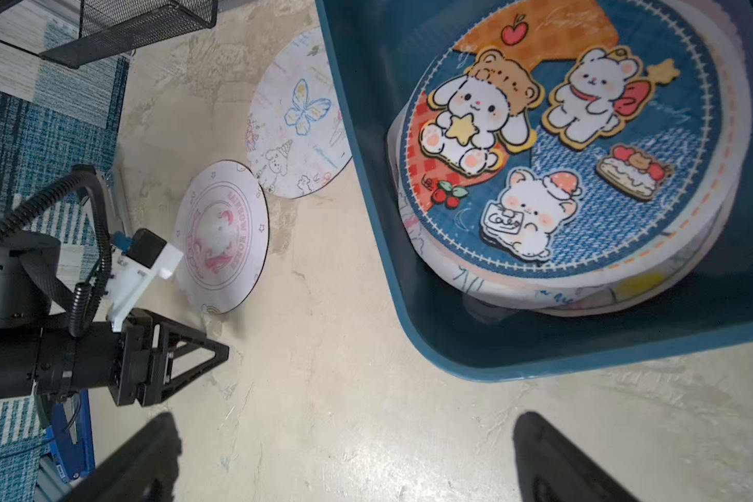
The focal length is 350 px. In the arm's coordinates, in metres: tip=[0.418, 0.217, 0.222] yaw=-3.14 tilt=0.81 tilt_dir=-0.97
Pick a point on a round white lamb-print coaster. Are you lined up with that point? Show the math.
Round white lamb-print coaster: at (296, 133)
Going straight down, the gripper lands at: (462, 369)
Offset right in the image ≈ -0.188 m
Offset up in the image ≈ 0.213 m
Image right, in the arm's axes = (cos(yaw), sin(yaw)) = (cos(-3.14), sin(-3.14)) = (-1.000, -0.002)
Image up, in the arm's axes = (-sin(yaw), cos(yaw)) = (0.002, -1.000)
Move = offset right · image right + offset up · image up = -0.188 · (-1.000, -0.002) + 0.213 · (0.002, -1.000) = (0.188, -0.213) m
New position = tip + move = (0.418, 0.217) + (0.188, -0.213) = (0.606, 0.004) m
Length of the move = √(0.188² + (-0.213)²) = 0.284 m
Lined up (within 0.02 m)? 0.284 ≥ 0.02, so no
